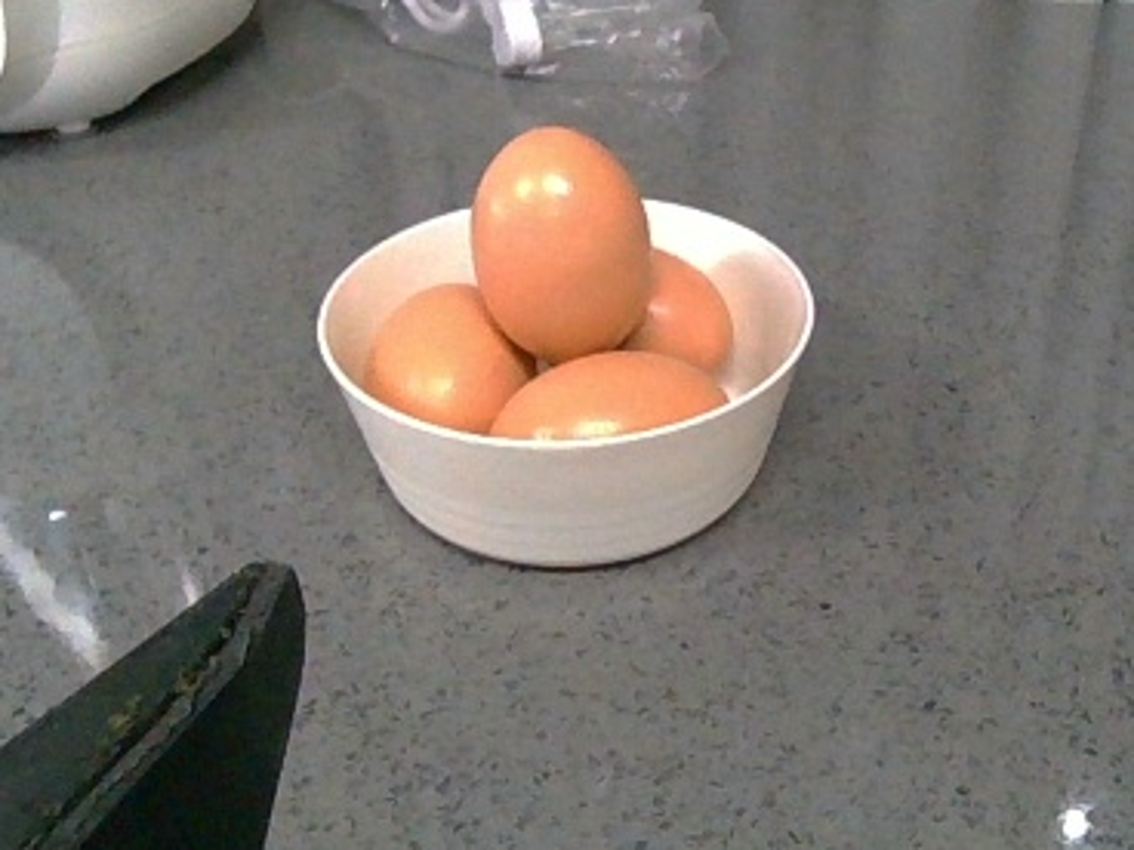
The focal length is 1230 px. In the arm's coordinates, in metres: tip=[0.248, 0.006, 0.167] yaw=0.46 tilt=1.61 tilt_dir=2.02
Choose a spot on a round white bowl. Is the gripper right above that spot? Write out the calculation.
Round white bowl: pixel (568, 488)
Where the gripper would land: below the image
Gap right in the image ~ -0.033 m
Gap up in the image ~ 0.136 m
Image right, in the arm's axes = (cos(yaw), sin(yaw)) = (cos(0.46), sin(0.46)) = (0.896, 0.444)
Image up, in the arm's axes = (-sin(yaw), cos(yaw)) = (-0.444, 0.896)
Move = gap right * image right + gap up * image up = -0.033 * (0.896, 0.444) + 0.136 * (-0.444, 0.896) = (-0.090, 0.107) m
New position = tip + move = (0.248, 0.006) + (-0.090, 0.107) = (0.158, 0.113) m
Distance to move = sqrt((-0.090)**2 + 0.107**2) = 0.140 m
Lined up (within 0.02 m)? 0.140 >= 0.02, so no
